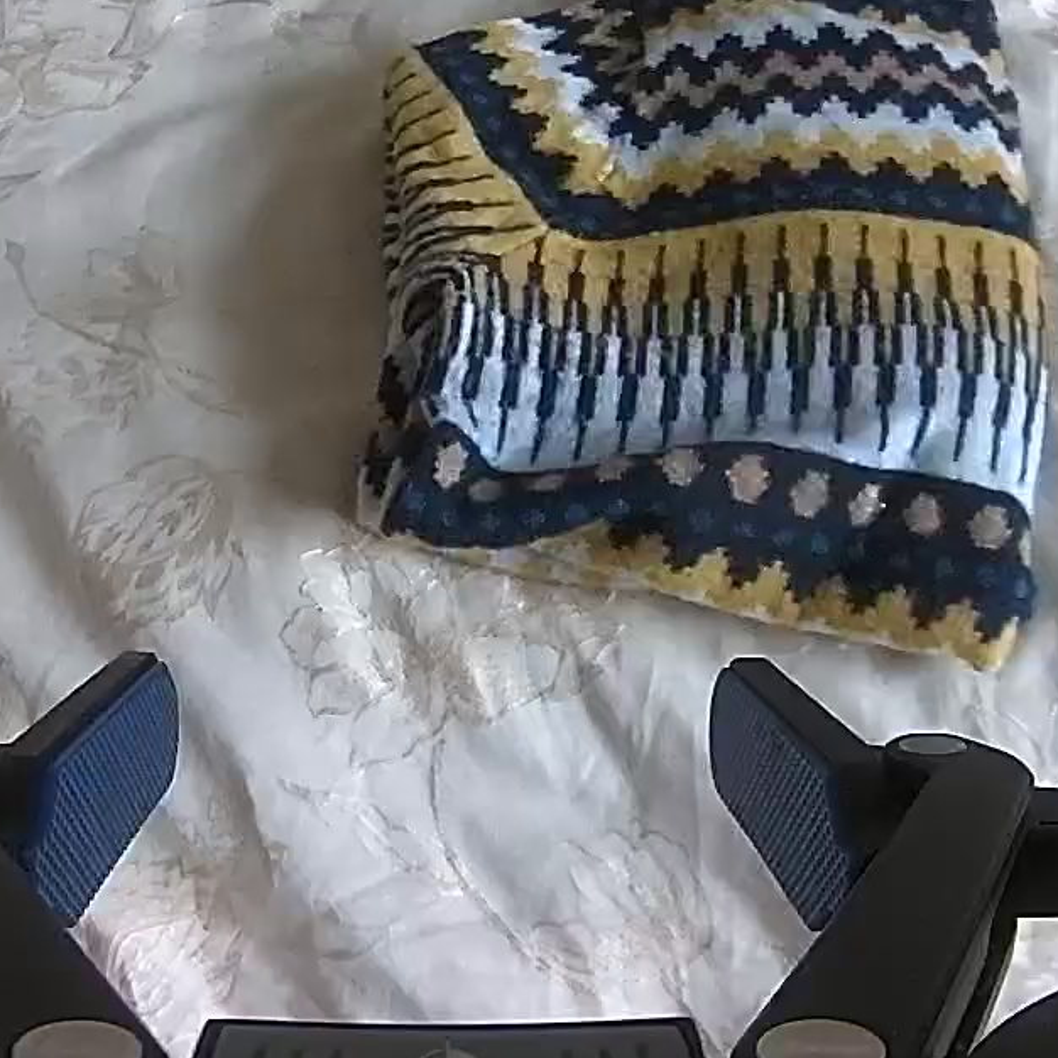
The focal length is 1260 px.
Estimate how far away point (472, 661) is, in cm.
33.9
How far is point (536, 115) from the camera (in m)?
0.402
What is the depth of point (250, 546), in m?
0.355
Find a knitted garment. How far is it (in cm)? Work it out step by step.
Location: (717, 276)
Endpoints: (388, 268), (1042, 310)
Size in pixels = √((1042 - 388)² + (310 - 268)²) = 655 px
Real size ≈ 19.7 cm
Depth = focal length × real size / size in pixels = 1260 × 19.7 / 655 = 37.9 cm
